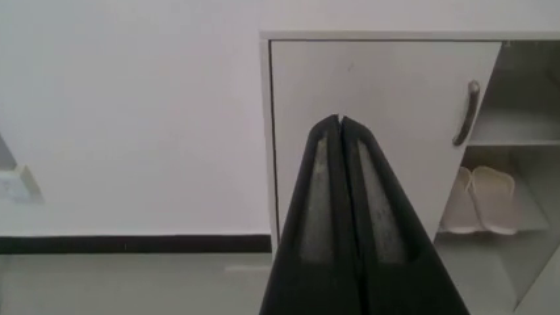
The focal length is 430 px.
1. Determine the additional camera distance of pixel [30, 213] over the shelves located at [538, 138].
[1] 1410 mm
[2] 741 mm
[3] 2681 mm
[4] 390 mm
4
2. Compute the depth of pixel [427, 53] in camera coordinates.
[1] 767 mm
[2] 392 mm
[3] 201 mm
2
3. Which sits closer to the camera, pixel [187, 252] or pixel [109, 127], in this frame?
[1] pixel [109, 127]
[2] pixel [187, 252]
1
4. Guess how far pixel [321, 1] is from the lens.
[1] 272 mm
[2] 420 mm
[3] 176 mm
2
5. Which is closer to where the photo was taken from, pixel [253, 267] or pixel [63, 66]?
[1] pixel [63, 66]
[2] pixel [253, 267]
1
6. What is the direct line distance between the shelves located at [538, 138] and pixel [63, 66]?
[1] 254 mm
[2] 717 mm
[3] 427 mm
2
7. Now find how far pixel [187, 252] is from pixel [30, 213].
[1] 558 mm
[2] 339 mm
[3] 206 mm
[4] 125 mm
2
